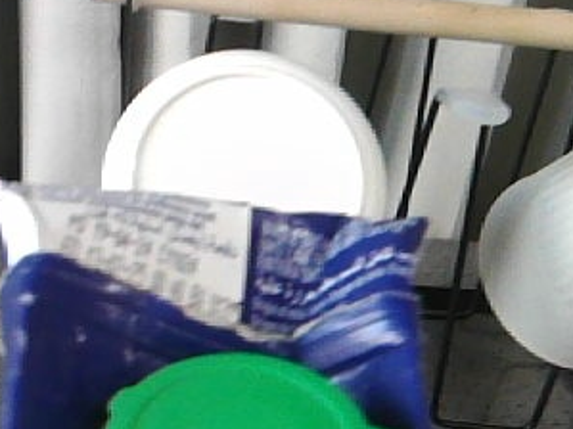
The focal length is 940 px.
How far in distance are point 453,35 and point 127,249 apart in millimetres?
238

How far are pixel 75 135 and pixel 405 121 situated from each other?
175 mm

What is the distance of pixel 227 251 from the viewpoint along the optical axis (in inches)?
5.32

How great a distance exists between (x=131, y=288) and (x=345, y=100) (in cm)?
17.4

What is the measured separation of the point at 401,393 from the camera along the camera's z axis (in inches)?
4.65

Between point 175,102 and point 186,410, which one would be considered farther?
point 175,102

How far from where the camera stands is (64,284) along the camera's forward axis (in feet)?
0.389

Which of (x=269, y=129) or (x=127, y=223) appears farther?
(x=269, y=129)

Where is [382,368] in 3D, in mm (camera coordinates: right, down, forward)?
(12, 20, 121)

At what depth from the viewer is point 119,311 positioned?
120 millimetres

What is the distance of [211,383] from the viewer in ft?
0.361

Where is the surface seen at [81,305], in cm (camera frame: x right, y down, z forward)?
(-2.6, 1.2, 11.8)

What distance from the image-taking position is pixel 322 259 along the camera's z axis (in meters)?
0.141

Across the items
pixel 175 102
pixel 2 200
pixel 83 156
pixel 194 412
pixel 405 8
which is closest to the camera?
pixel 194 412

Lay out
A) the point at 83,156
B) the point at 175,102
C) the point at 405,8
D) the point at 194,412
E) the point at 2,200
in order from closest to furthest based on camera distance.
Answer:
the point at 194,412
the point at 2,200
the point at 175,102
the point at 405,8
the point at 83,156

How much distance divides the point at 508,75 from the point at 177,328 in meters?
0.393

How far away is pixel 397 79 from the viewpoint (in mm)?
501

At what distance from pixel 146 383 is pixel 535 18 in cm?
26.8

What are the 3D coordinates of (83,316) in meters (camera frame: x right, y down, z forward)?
(-0.026, 0.013, 0.117)

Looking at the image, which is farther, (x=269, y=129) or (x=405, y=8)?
(x=405, y=8)

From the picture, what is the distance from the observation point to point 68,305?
117mm

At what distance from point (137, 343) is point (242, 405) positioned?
0.019 metres

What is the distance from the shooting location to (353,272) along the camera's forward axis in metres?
0.135
